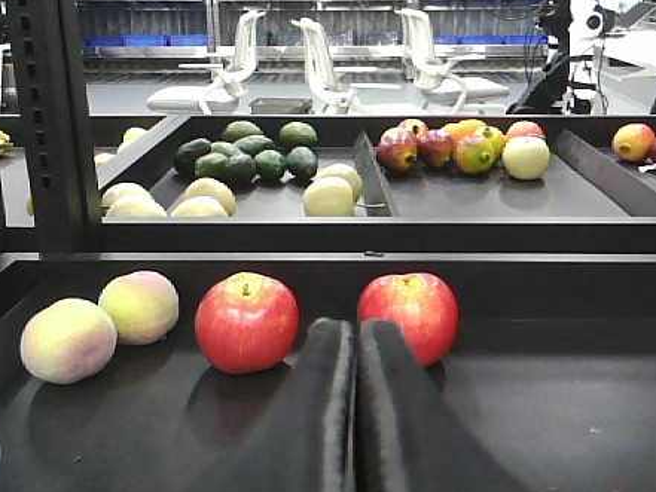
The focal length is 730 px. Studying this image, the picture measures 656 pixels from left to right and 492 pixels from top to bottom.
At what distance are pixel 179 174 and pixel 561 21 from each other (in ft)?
4.817

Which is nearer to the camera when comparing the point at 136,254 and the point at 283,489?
the point at 283,489

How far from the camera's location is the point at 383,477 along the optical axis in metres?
0.082

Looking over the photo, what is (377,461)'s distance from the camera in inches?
3.47

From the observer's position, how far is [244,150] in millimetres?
1403

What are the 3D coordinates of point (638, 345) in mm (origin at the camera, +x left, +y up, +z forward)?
(-318, -102, 760)

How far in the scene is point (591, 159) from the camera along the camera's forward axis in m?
1.336

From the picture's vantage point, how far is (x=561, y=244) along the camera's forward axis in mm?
900

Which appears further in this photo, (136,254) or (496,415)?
(136,254)

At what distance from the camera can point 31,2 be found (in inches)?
29.77

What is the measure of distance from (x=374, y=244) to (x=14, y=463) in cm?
46.1

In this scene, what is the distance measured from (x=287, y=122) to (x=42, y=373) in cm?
99.6

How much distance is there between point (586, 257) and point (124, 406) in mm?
496

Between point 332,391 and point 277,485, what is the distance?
0.021 metres

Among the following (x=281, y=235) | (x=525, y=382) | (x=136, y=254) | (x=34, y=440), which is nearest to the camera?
(x=34, y=440)

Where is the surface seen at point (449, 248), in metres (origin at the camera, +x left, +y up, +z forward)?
(-0.150, -0.004, 0.909)

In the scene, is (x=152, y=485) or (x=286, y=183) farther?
(x=286, y=183)

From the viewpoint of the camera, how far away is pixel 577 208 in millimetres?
1175

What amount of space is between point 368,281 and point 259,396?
189 mm

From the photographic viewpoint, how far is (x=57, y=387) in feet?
2.326

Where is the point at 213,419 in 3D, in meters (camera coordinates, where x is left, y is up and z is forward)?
(0.098, -0.149, 0.653)

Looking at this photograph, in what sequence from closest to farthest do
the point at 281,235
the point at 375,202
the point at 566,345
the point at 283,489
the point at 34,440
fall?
1. the point at 283,489
2. the point at 34,440
3. the point at 566,345
4. the point at 281,235
5. the point at 375,202

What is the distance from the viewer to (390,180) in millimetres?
1333
